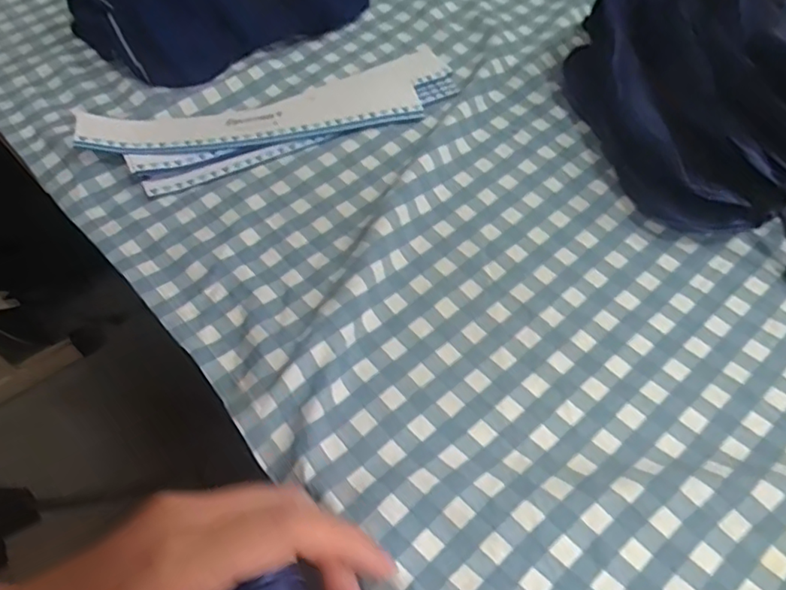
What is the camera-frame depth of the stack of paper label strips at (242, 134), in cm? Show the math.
Edges: (74, 146), (452, 74)
Real size across the line of sight ≈ 24.9 cm
Size in the image = √((452 - 74)² + (146 - 74)²) = 385 px
Focal length ≈ 580 px
Distance from the camera = focal length · real size / size in the image = 580 · 24.9 / 385 = 37.5 cm
